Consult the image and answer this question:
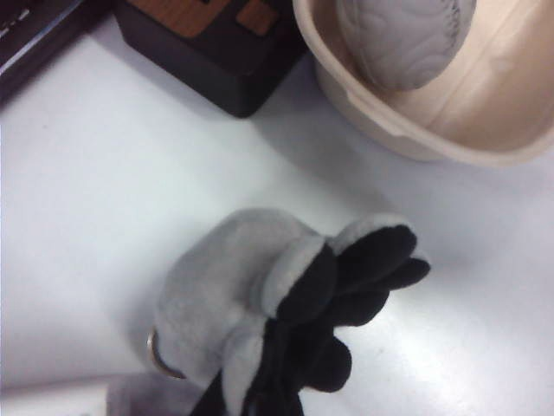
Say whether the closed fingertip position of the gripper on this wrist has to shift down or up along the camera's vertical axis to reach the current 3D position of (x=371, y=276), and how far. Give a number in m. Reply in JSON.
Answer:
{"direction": "up", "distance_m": 0.020}

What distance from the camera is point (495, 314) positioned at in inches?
6.70

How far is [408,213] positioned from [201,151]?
0.096m

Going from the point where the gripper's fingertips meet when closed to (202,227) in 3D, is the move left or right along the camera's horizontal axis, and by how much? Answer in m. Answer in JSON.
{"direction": "left", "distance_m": 0.024}

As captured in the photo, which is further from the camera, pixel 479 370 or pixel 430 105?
pixel 430 105

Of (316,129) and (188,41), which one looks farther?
(316,129)

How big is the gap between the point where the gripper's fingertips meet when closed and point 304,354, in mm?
19

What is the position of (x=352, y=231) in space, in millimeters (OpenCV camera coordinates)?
(18, 6, 106)

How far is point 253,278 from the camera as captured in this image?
10.5cm

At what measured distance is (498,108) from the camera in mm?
181

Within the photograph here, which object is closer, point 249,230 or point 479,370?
point 249,230

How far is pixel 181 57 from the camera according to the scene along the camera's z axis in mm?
158

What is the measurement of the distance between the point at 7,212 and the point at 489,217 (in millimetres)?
204

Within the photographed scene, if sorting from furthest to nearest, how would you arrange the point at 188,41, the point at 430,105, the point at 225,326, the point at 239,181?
1. the point at 430,105
2. the point at 239,181
3. the point at 188,41
4. the point at 225,326

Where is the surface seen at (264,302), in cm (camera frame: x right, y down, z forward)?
(-0.5, 2.2, 9.2)

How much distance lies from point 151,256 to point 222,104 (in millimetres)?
71

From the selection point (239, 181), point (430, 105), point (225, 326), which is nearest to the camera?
point (225, 326)

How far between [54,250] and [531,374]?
19.9cm

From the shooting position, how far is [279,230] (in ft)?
0.377

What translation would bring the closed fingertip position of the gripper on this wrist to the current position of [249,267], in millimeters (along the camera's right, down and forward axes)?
(0, -22, 11)

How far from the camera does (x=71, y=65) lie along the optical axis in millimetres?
172

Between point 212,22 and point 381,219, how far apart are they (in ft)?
0.336

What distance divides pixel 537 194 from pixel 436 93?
69mm

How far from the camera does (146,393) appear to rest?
14.1 centimetres

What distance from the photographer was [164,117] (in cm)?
17.2

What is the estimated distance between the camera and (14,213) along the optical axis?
0.497 feet

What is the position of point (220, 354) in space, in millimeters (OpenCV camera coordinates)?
(-16, 36, 99)
